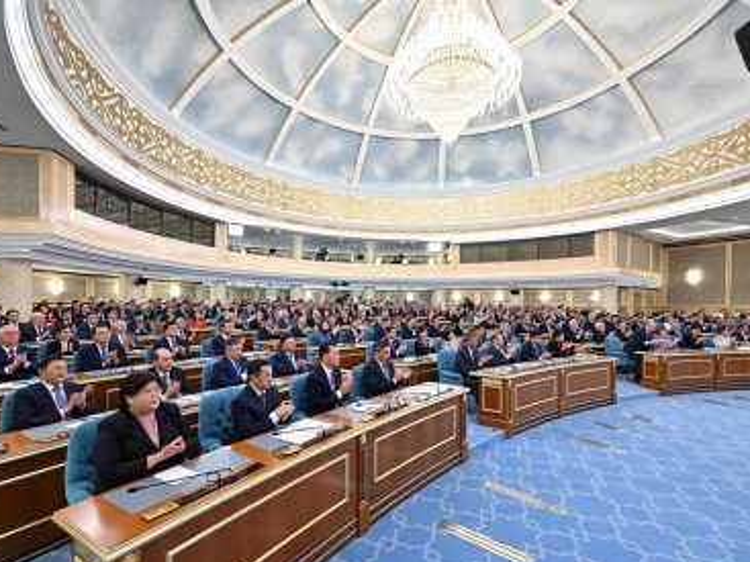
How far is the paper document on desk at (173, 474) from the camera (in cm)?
242.4
